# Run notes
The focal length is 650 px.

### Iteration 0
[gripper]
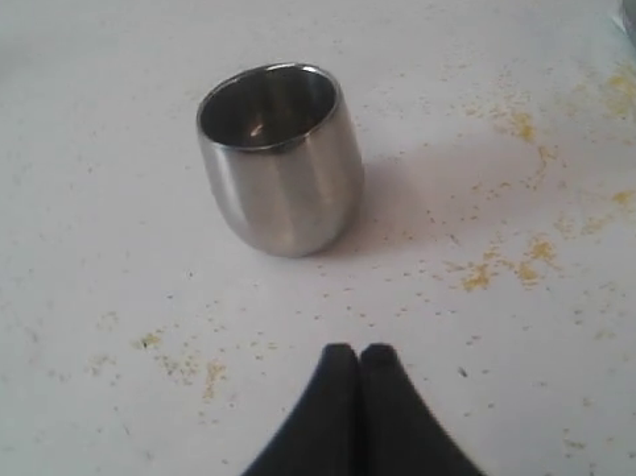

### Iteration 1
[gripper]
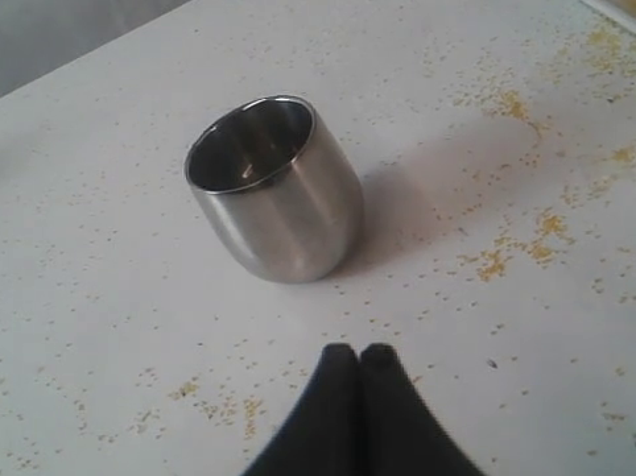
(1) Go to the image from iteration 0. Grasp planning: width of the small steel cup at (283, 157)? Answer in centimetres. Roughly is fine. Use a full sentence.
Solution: The small steel cup at (283, 157) has a width of 7cm.
